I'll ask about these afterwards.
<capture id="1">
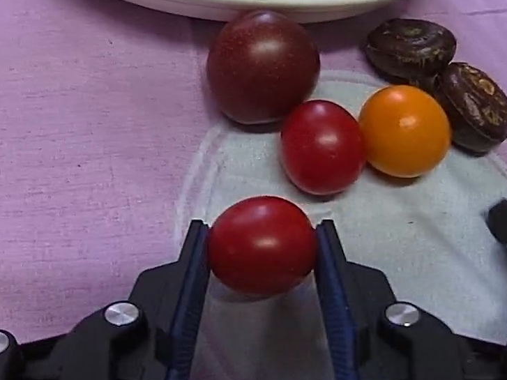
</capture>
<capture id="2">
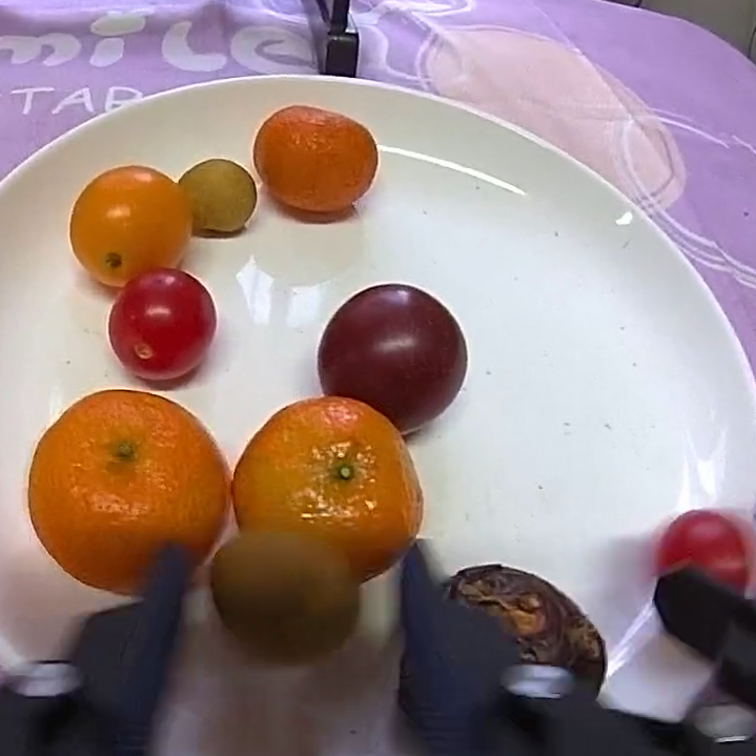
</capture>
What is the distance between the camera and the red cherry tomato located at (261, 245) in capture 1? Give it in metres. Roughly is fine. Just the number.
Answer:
0.11
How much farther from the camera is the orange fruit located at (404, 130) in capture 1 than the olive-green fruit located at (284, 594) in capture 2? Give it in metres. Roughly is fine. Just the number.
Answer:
0.04
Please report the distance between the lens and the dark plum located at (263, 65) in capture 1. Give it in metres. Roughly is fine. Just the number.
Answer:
0.14
